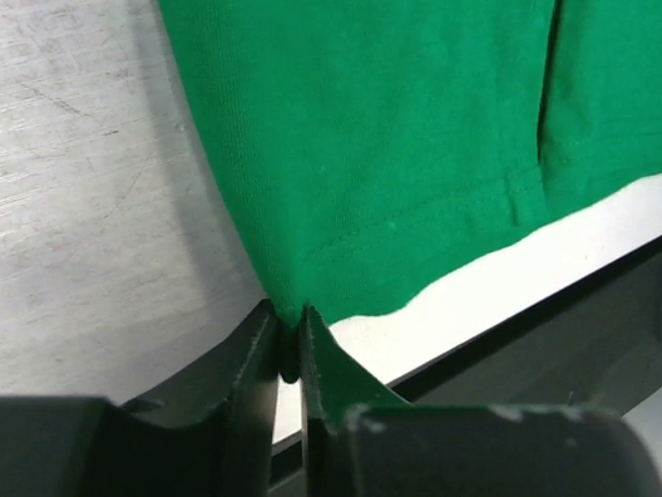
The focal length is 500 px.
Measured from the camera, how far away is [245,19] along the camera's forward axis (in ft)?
0.35

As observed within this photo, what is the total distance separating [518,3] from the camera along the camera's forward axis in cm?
15.1

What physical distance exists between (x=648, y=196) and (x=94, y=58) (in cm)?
24.8

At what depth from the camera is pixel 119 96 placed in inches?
4.12

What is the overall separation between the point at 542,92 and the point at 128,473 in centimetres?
18.3

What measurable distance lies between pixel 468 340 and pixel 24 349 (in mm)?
174

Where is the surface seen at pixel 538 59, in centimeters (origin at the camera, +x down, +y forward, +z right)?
(-6.1, 16.4, 6.7)

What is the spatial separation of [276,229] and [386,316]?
2.63 inches

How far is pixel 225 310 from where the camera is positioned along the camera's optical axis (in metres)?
0.14

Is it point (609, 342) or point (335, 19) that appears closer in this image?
point (335, 19)

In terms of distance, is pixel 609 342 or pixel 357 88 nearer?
pixel 357 88

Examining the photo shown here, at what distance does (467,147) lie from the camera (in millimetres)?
163

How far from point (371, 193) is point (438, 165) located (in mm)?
26

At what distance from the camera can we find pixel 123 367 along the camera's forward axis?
132 millimetres

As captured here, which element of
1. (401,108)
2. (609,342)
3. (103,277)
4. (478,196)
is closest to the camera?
(103,277)

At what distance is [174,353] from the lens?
0.454 ft

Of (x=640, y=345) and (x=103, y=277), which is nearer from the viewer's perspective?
(x=103, y=277)

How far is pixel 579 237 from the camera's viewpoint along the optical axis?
0.746ft

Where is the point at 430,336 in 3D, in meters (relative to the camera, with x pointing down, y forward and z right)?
(0.036, 0.200, 0.040)

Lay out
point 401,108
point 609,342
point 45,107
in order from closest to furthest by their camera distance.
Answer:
point 45,107, point 401,108, point 609,342

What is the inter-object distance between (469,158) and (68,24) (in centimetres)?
12.1

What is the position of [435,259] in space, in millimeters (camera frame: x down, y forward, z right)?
(4, 174, 36)

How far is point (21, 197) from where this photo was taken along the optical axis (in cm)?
10.2
